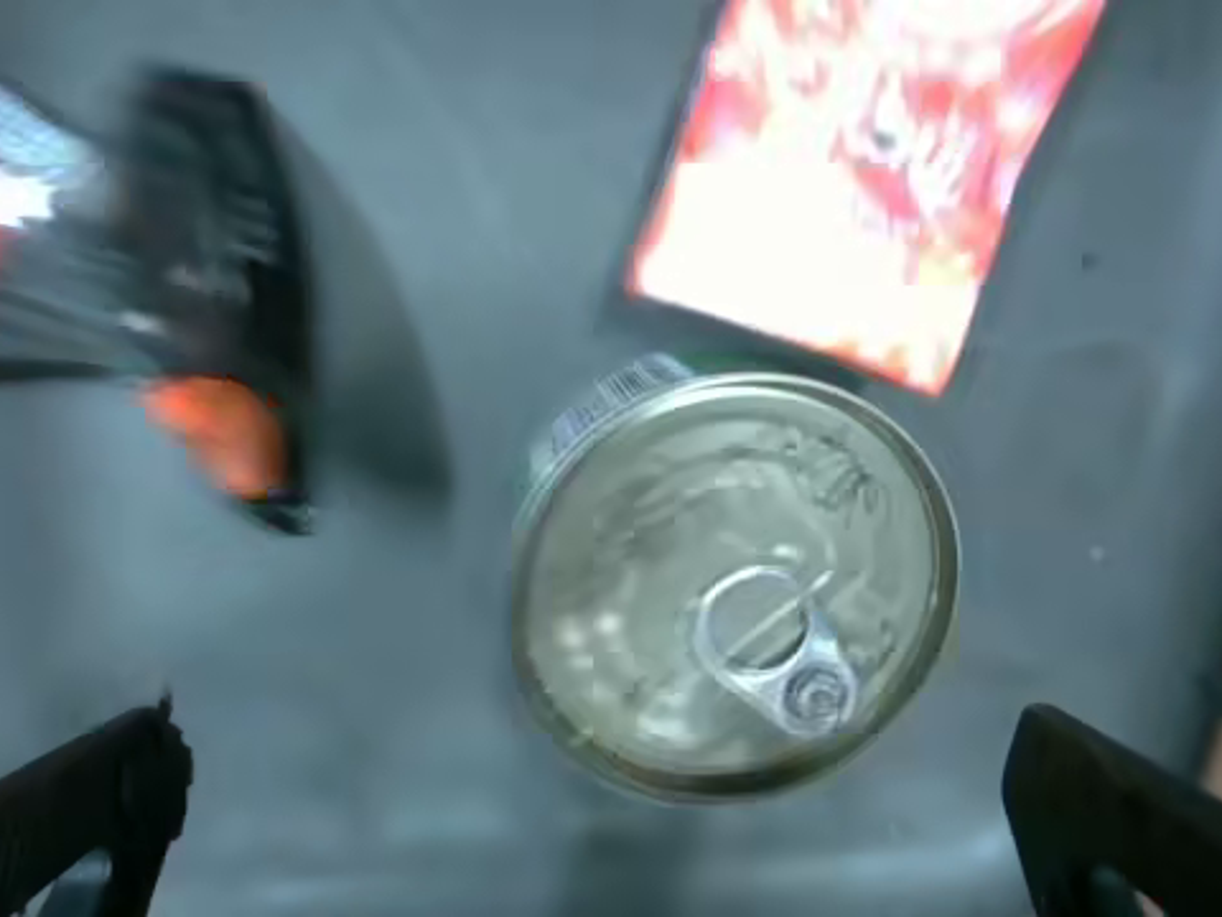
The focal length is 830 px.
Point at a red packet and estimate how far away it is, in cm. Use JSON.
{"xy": [861, 166], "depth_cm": 12.0}
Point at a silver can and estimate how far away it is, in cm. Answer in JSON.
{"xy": [734, 587], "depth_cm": 13.7}
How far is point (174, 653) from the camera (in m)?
0.16
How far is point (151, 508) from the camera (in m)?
0.16
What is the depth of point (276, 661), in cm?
16.6
